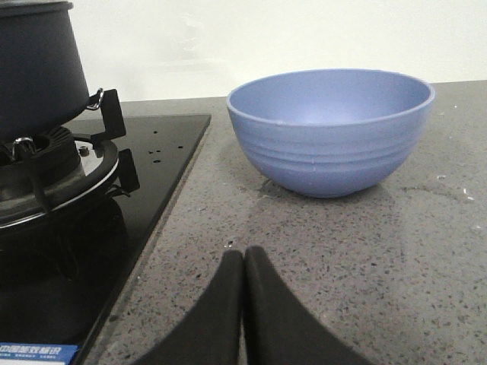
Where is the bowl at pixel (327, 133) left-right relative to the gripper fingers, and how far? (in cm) right 4.8
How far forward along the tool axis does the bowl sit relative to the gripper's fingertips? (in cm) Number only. 11.3
